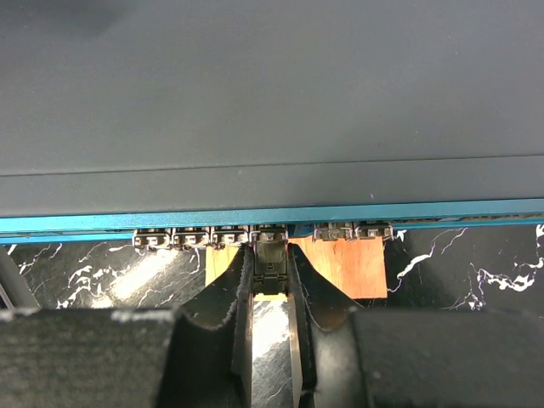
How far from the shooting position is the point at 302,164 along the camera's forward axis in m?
0.119

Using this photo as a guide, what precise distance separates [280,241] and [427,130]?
0.069 m

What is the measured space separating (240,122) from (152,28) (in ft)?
0.185

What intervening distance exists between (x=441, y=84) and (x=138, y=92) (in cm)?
11.6

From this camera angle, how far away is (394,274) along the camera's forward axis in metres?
0.414

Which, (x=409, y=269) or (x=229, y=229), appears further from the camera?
(x=409, y=269)

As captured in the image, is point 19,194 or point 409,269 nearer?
point 19,194

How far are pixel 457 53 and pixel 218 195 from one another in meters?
0.109

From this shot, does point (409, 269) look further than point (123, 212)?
Yes

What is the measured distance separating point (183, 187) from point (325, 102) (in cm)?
6.1

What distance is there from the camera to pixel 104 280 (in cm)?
44.1

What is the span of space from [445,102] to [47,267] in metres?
0.514

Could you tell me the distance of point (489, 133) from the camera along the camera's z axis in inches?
4.78

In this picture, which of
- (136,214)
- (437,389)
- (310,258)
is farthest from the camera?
(310,258)

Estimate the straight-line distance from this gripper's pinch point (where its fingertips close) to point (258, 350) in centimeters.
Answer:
30.3

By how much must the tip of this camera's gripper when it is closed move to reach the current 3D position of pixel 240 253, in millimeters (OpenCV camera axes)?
(-12, -2, -21)

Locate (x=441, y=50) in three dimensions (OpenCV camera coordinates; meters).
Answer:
(0.066, -0.062, 0.130)

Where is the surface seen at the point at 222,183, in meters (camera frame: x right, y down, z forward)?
(-0.019, -0.009, 0.117)

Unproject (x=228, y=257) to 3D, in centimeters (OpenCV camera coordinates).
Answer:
(-6.0, 6.4, 42.3)

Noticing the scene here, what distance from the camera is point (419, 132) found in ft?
0.400

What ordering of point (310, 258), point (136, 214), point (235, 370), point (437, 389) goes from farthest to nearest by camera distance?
point (310, 258) > point (136, 214) > point (235, 370) > point (437, 389)

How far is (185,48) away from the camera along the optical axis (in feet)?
0.431

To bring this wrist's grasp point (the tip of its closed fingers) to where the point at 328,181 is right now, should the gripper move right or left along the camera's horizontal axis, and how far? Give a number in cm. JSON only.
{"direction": "right", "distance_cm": 2.0}

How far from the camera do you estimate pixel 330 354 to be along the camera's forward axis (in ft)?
0.160

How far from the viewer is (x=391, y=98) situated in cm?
12.5

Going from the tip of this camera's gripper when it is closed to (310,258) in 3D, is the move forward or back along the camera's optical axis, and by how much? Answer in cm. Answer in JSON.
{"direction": "forward", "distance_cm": 26.5}

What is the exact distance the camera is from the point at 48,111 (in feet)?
0.409
